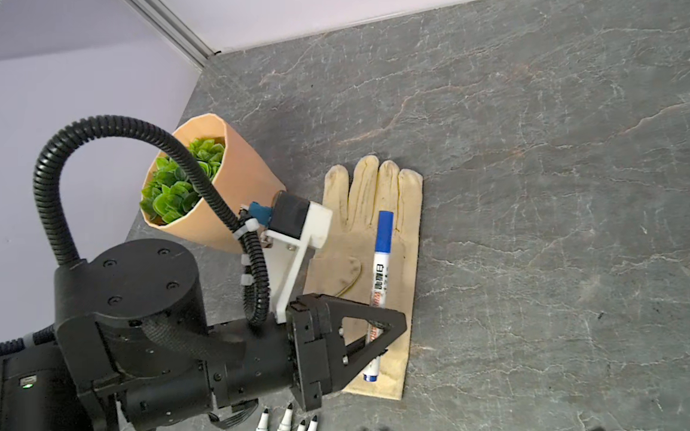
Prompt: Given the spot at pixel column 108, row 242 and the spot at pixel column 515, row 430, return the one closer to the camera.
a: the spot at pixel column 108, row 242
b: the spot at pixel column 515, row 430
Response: b

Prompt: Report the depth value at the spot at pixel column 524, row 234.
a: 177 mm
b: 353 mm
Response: b

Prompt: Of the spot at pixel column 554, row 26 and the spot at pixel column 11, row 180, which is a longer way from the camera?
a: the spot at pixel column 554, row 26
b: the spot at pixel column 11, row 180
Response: b

